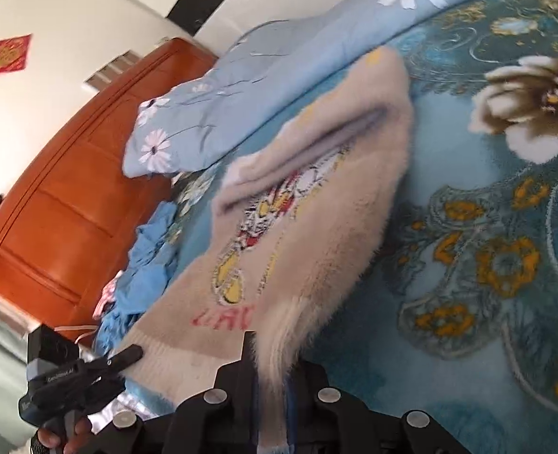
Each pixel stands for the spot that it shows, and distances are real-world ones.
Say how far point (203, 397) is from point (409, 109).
248 millimeters.

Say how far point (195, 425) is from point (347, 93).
265 millimeters.

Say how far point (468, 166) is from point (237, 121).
680 millimeters.

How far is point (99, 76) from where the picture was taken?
1177 millimeters.

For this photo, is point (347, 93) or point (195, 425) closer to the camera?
Point (195, 425).

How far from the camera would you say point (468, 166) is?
172 millimeters.

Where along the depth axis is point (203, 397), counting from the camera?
73 millimeters.

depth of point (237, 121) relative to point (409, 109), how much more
540 millimeters.

